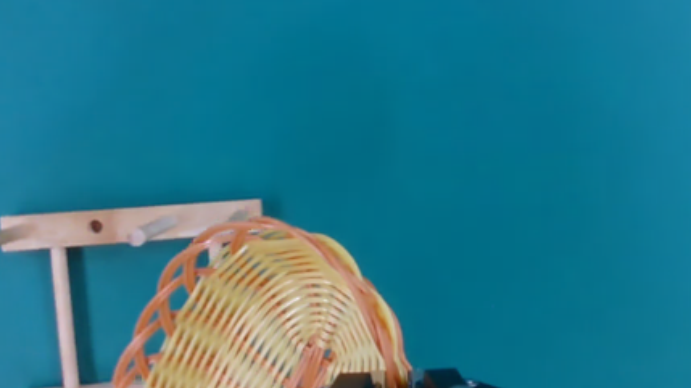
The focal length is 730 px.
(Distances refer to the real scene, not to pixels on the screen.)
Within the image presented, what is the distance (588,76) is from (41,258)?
15.25 inches

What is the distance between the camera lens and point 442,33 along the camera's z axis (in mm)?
496

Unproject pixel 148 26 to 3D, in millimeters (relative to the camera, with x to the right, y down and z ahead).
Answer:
(-127, -109, 486)

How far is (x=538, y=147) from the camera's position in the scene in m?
0.502

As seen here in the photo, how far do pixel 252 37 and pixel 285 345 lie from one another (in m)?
0.302

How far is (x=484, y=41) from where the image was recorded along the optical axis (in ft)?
1.633

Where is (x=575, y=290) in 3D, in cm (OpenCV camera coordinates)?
(16.4, 6.9, 50.7)

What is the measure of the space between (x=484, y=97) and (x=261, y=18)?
0.523 feet

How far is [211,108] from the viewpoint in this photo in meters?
0.490

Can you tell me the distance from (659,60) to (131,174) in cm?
37.2

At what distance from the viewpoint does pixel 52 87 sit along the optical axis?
1.590 feet

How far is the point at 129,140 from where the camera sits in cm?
48.8

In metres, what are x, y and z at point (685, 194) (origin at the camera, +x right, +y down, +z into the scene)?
(0.245, 0.000, 0.508)

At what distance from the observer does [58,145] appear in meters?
0.486

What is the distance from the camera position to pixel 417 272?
501mm

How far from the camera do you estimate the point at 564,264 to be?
50.6 centimetres

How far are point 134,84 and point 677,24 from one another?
1.235 ft

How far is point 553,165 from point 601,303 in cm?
10.6
